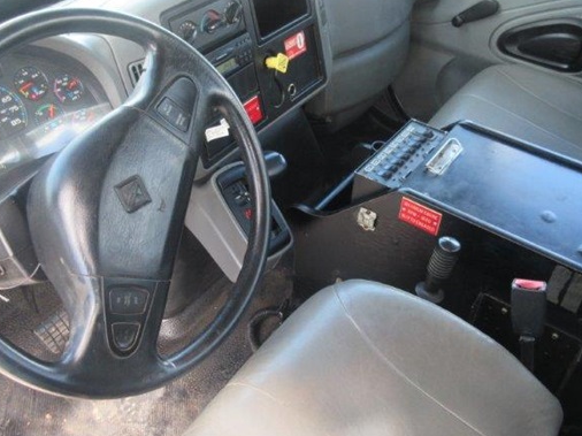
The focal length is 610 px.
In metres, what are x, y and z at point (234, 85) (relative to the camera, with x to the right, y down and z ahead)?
(-0.13, -0.31, 1.44)

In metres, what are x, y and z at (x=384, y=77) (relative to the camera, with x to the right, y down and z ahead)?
(0.34, -0.51, 2.20)

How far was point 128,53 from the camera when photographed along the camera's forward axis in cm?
112

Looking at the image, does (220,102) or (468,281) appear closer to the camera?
(220,102)

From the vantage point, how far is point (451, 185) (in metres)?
1.36

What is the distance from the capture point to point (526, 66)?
2098 mm

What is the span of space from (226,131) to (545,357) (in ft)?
2.79

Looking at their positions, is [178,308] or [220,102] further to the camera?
[178,308]

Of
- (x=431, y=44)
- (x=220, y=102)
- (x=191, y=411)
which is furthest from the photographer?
(x=431, y=44)

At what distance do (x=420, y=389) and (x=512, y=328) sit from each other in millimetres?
374

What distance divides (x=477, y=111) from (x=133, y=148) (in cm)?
123

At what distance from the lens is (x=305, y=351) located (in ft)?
3.38

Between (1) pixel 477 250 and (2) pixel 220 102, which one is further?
(1) pixel 477 250

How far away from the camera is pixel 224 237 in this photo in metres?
1.47

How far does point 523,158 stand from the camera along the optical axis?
4.73 ft

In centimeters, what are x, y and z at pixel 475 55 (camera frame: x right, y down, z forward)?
(68, -60, 224)

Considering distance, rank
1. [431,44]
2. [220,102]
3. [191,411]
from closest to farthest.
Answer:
1. [220,102]
2. [191,411]
3. [431,44]

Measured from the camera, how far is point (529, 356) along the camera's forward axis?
116 cm

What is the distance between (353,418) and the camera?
963 millimetres

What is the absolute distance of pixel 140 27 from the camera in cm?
89

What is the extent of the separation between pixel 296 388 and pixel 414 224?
53 cm

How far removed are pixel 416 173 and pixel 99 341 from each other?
839mm

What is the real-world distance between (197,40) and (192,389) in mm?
940
